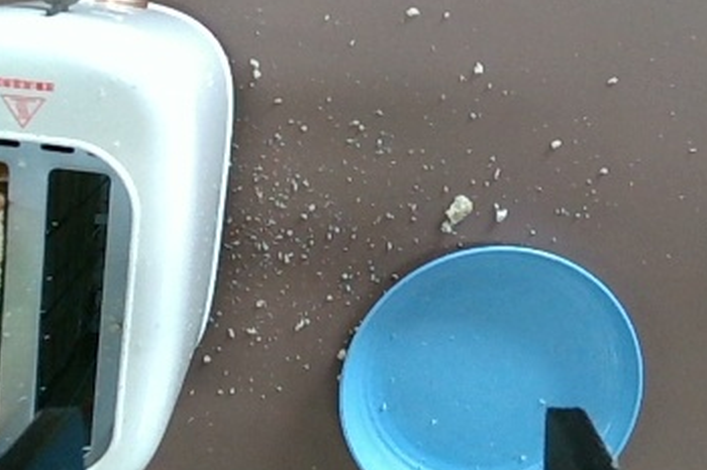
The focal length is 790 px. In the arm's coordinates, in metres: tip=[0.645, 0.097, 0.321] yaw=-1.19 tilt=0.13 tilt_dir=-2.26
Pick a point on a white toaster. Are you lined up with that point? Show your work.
White toaster: at (47, 124)
Where the gripper would land: (315, 123)
Gap right in the picture ≈ -0.105 m
Gap up in the picture ≈ 0.036 m
Picture right, in the arm's axes = (cos(yaw), sin(yaw)) = (cos(-1.19), sin(-1.19)) = (0.372, -0.928)
Picture up, in the arm's axes = (-sin(yaw), cos(yaw)) = (0.928, 0.372)
Move = gap right * picture right + gap up * picture up = -0.105 * (0.372, -0.928) + 0.036 * (0.928, 0.372) = (-0.006, 0.111) m
Goal = tip + move = (0.645, 0.097) + (-0.006, 0.111) = (0.639, 0.208) m
Length of the move = sqrt((-0.006)^2 + 0.111^2) = 0.111 m
Lined up (within 0.02 m)? 0.111 >= 0.02, so no
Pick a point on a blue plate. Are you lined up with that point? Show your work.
Blue plate: at (491, 386)
Where the gripper would land: (315, 123)
Gap right in the picture ≈ 0.112 m
Gap up in the picture ≈ -0.181 m
Picture right, in the arm's axes = (cos(yaw), sin(yaw)) = (cos(-1.19), sin(-1.19)) = (0.372, -0.928)
Picture up, in the arm's axes = (-sin(yaw), cos(yaw)) = (0.928, 0.372)
Move = gap right * picture right + gap up * picture up = 0.112 * (0.372, -0.928) + (-0.181) * (0.928, 0.372) = (-0.126, -0.171) m
Goal = tip + move = (0.645, 0.097) + (-0.126, -0.171) = (0.519, -0.074) m
Length of the move = sqrt((-0.126)^2 + (-0.171)^2) = 0.212 m
Lined up (within 0.02 m)? 0.212 >= 0.02, so no
